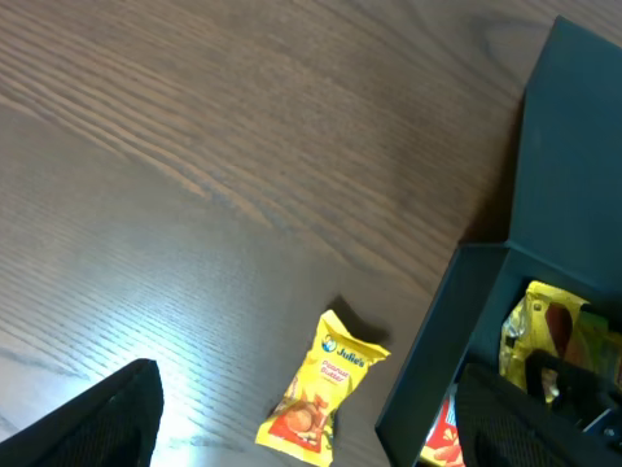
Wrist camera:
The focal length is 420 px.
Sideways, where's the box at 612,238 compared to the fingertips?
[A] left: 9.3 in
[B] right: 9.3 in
B
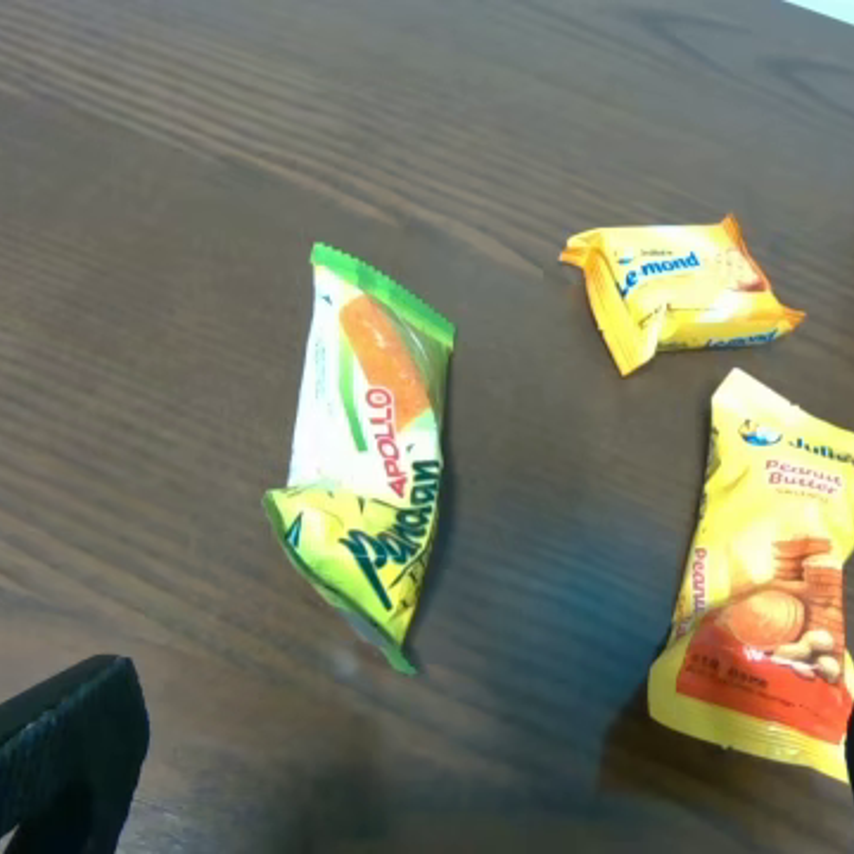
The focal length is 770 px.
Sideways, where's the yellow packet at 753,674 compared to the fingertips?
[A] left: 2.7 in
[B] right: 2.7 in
B
